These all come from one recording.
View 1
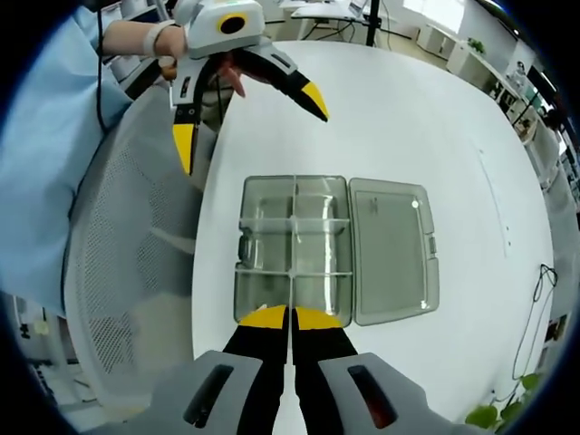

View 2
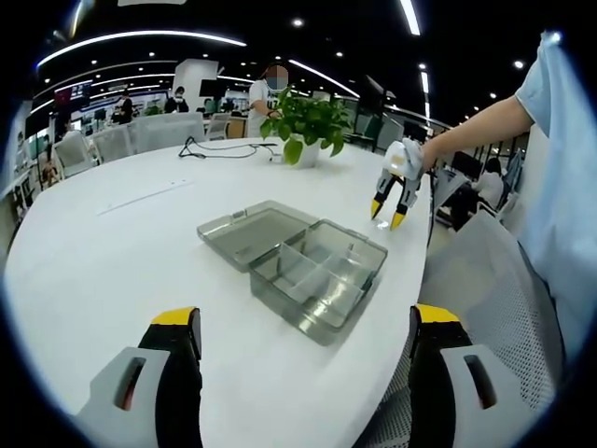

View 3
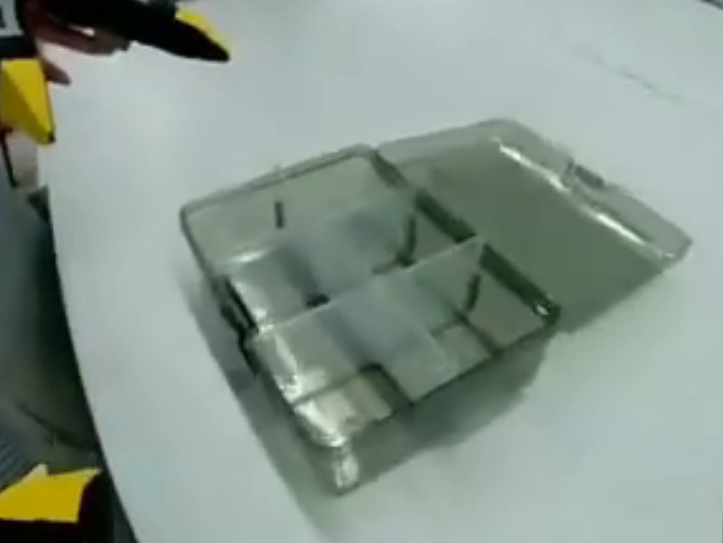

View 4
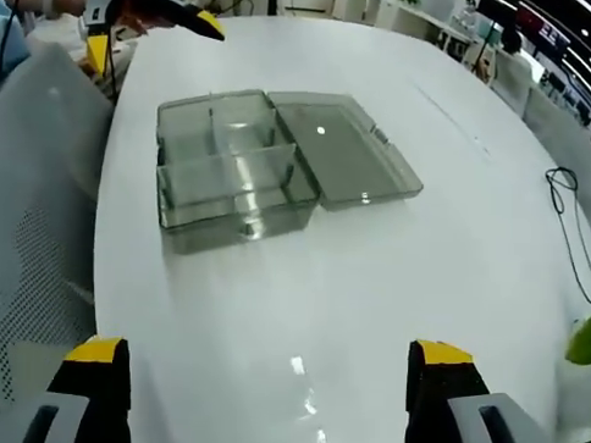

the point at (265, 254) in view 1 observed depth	23 cm.
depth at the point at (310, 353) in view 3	23 cm.
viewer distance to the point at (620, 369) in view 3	24 cm.
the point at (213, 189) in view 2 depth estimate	45 cm.
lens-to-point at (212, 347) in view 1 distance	19 cm.
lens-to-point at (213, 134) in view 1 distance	29 cm.
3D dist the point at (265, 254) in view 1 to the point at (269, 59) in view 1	23 cm.
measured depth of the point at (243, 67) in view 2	398 cm.
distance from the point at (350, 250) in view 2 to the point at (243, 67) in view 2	590 cm.
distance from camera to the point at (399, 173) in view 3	29 cm.
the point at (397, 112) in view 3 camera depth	44 cm.
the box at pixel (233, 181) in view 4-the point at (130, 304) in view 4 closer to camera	The point at (130, 304) in view 4.
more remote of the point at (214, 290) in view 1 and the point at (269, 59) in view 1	The point at (214, 290) in view 1.
